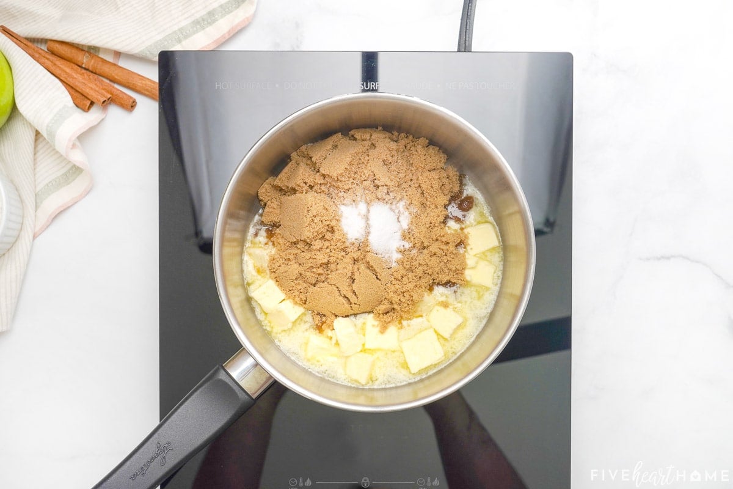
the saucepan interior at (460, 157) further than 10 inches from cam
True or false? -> true
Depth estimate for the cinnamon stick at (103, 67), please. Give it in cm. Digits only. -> 51.0
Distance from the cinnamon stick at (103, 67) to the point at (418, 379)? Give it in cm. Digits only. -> 32.2
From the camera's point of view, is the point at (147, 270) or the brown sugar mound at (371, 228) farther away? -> point at (147, 270)
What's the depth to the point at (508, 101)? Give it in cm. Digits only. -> 47.3
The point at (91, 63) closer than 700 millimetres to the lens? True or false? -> true
